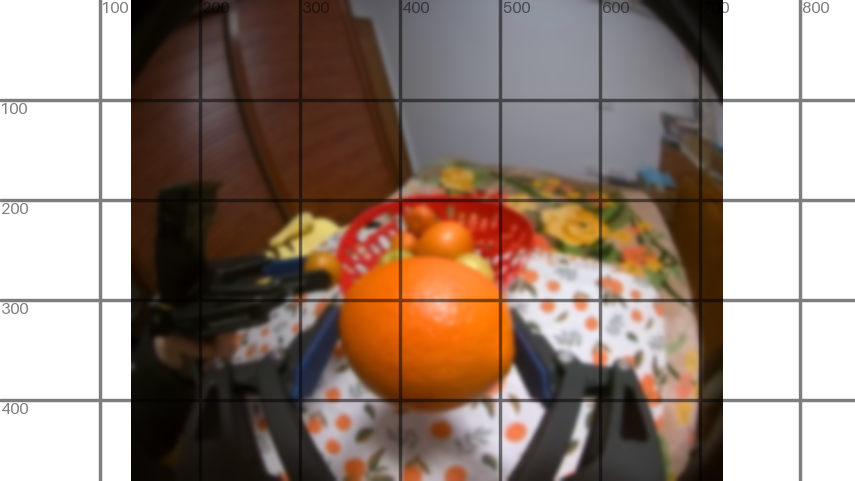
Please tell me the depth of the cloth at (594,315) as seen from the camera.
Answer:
About 215 millimetres from the camera.
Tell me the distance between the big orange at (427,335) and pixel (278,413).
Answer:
Somewhere around 57 millimetres.
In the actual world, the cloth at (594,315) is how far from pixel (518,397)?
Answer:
It's about 142 millimetres.
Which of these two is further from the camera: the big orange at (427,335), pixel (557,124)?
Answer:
Pixel (557,124).
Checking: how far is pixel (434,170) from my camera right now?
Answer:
Estimated at 1309 millimetres.
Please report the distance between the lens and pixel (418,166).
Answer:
It's about 2409 millimetres away.
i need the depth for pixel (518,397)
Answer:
Its depth is about 174 millimetres.
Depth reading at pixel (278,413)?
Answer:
Approximately 41 millimetres.
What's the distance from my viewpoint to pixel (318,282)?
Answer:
About 176 millimetres.
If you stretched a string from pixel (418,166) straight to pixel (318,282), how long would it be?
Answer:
Close to 2409 millimetres.
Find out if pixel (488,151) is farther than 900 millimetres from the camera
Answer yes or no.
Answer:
yes
